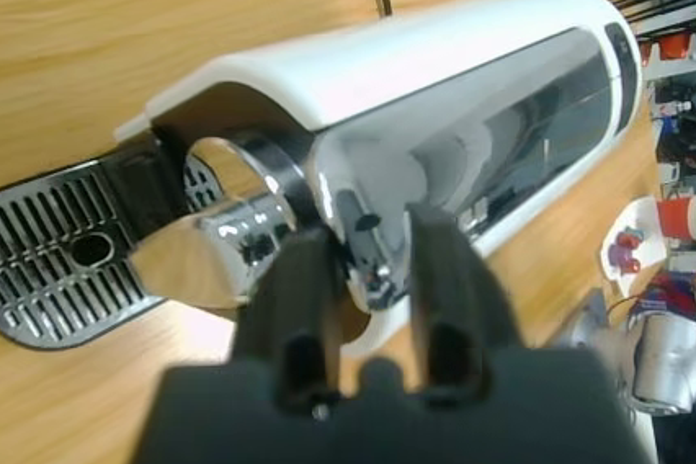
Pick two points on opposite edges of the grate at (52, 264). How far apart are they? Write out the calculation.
Real span ≈ 8.2 cm
Edges: (14, 185), (88, 338)
Span in the image = √((88 - 14)² + (338 - 185)²) = 170 px
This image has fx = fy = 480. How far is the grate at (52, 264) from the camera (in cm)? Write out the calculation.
Distance from the camera = focal length · real span / span in the image = 480 · 8.2 / 170 = 23.2 cm
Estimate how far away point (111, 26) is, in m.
0.276
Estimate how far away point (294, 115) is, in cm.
13.0
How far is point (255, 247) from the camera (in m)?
0.136
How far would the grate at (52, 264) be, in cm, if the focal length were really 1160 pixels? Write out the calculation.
Distance from the camera = focal length · real span / span in the image = 1160 · 8.2 / 170 = 56.0 cm
